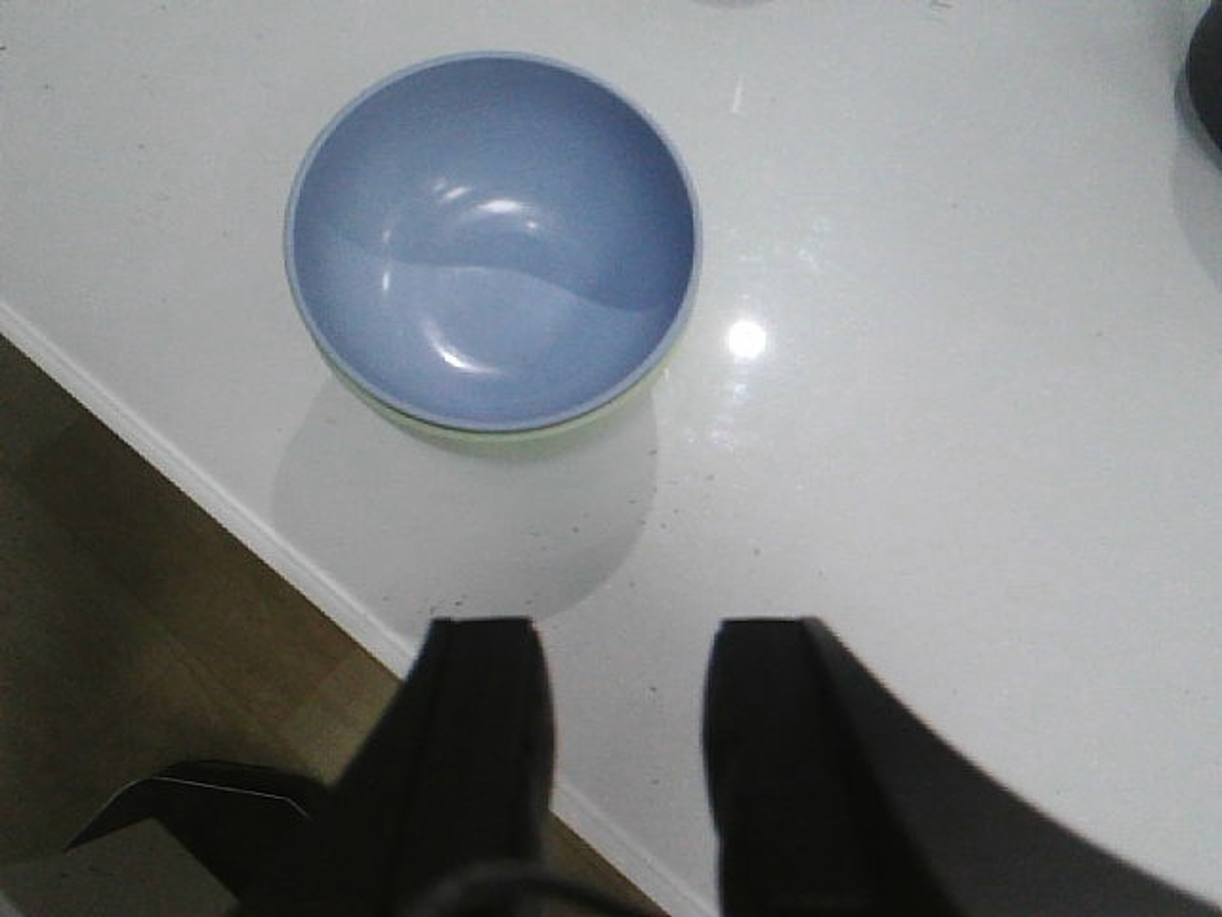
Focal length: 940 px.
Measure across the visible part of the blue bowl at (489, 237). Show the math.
Physical span ≈ 13.4 cm
Edges: (287, 242), (695, 242)
Span in pixels = 695 − 287 = 408 px
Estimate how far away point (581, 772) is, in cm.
30.6
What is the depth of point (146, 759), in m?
1.031
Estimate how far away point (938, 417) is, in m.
0.364
